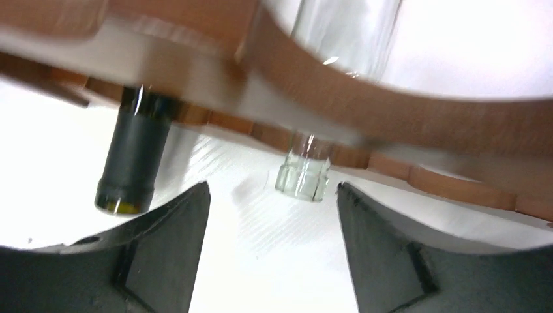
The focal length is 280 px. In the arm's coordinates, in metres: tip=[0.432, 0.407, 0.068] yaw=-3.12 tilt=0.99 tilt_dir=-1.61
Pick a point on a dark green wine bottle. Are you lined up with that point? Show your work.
Dark green wine bottle: at (149, 110)
Going straight down, the gripper lands at: (265, 188)
Error right in the picture ≈ -0.066 m
Error up in the picture ≈ 0.041 m
Picture right, in the arm's axes = (cos(yaw), sin(yaw)) = (cos(-3.12), sin(-3.12)) = (-1.000, -0.022)
Picture up, in the arm's axes = (-sin(yaw), cos(yaw)) = (0.022, -1.000)
Move = error right · picture right + error up · picture up = -0.066 · (-1.000, -0.022) + 0.041 · (0.022, -1.000) = (0.067, -0.040) m
New position = tip + move = (0.432, 0.407) + (0.067, -0.040) = (0.499, 0.367) m
Distance to move = √(0.067² + (-0.040)²) = 0.078 m
Lined up (within 0.02 m)? 0.078 ≥ 0.02, so no
